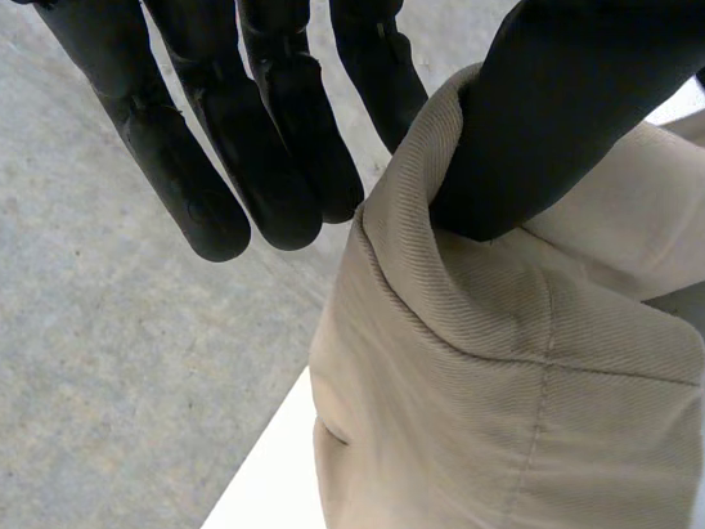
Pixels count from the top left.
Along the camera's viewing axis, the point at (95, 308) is 23.3 in out.
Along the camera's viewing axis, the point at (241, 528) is 21.3 in out.
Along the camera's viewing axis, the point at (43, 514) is 22.0 in out.
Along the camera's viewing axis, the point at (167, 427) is 24.3 in out.
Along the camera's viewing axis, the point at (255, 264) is 26.6 in out.
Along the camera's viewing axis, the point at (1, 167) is 21.9 in out.
